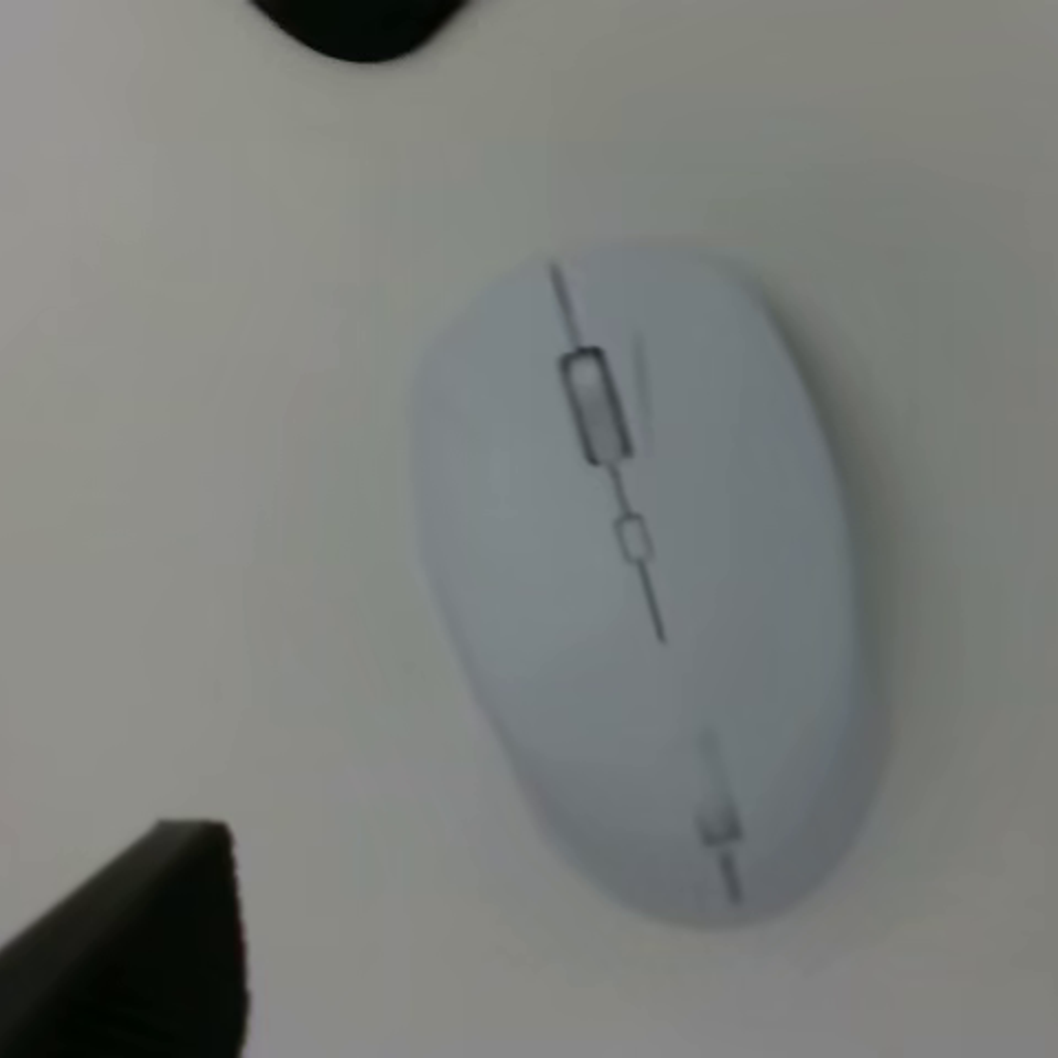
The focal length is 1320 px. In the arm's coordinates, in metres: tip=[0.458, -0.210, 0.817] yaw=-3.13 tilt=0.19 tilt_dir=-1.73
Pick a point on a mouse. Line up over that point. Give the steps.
Mouse: pixel (635, 583)
Spot straight below the gripper: (633, 656)
Gap right in the image ≈ 0.000 m
Gap up in the image ≈ 0.010 m
Image right, in the arm's axes = (cos(yaw), sin(yaw)) = (cos(-3.13), sin(-3.13)) = (-1.000, -0.012)
Image up, in the arm's axes = (-sin(yaw), cos(yaw)) = (0.012, -1.000)
Move = gap right · image right + gap up · image up = 0.000 · (-1.000, -0.012) + 0.010 · (0.012, -1.000) = (0.000, -0.010) m
Target = tip + move = (0.458, -0.210) + (0.000, -0.010) = (0.458, -0.220) m
Distance to move = √(0.000² + (-0.010)²) = 0.010 m
Lined up before the move (within 0.02 m)? 0.010 < 0.02, so yes
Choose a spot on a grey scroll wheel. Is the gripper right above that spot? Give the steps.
Grey scroll wheel: pixel (589, 411)
Spot straight below the gripper: (633, 656)
Gap right in the image ≈ -0.006 m
Gap up in the image ≈ 0.033 m
Image right, in the arm's axes = (cos(yaw), sin(yaw)) = (cos(-3.13), sin(-3.13)) = (-1.000, -0.012)
Image up, in the arm's axes = (-sin(yaw), cos(yaw)) = (0.012, -1.000)
Move = gap right · image right + gap up · image up = -0.006 · (-1.000, -0.012) + 0.033 · (0.012, -1.000) = (0.006, -0.033) m
Target = tip + move = (0.458, -0.210) + (0.006, -0.033) = (0.464, -0.243) m
Distance to move = √(0.006² + (-0.033)²) = 0.034 m
Lined up (within 0.02 m)? 0.034 ≥ 0.02, so no
